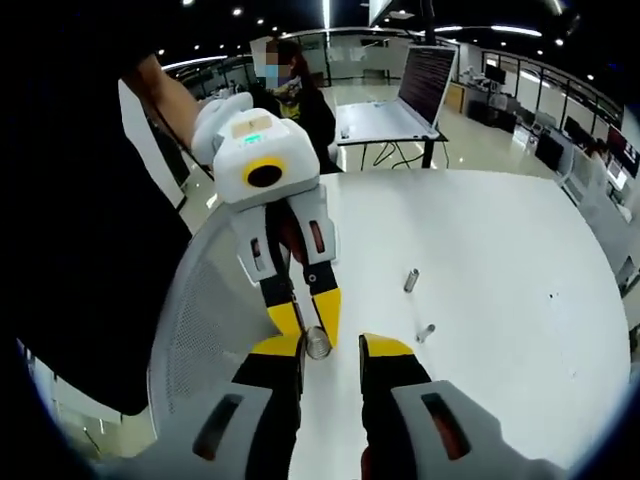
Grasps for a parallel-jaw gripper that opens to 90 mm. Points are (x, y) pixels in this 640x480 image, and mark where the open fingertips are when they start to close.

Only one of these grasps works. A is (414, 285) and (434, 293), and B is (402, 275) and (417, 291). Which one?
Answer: B

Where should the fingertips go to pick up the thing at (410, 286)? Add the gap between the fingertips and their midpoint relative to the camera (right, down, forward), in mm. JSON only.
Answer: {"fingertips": [[401, 278], [420, 286]], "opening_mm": 37, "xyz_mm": [136, 62, 327]}

